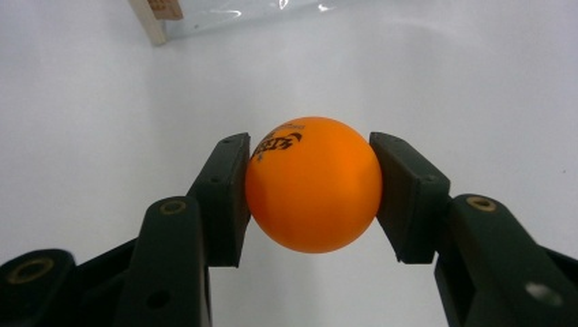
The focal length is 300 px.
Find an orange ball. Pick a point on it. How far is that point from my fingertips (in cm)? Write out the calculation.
Where the fingertips would meet: pixel (311, 186), depth: about 11.2 cm
Orange ball: pixel (314, 172), depth: about 8.2 cm
Forward = object depth - fingertip depth = 8.2 - 11.2 = -3.0 cm
Right of the fingertips: about -0.2 cm
Down from the fingertips: about -0.6 cm
Distance = sqrt(forward^2 + right^2 + down^2) = sqrt((-3.0)^2 + (-0.2)^2 + (-0.6)^2) = 3.1 cm
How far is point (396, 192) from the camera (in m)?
0.085
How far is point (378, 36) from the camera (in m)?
0.222
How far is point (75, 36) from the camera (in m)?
0.224
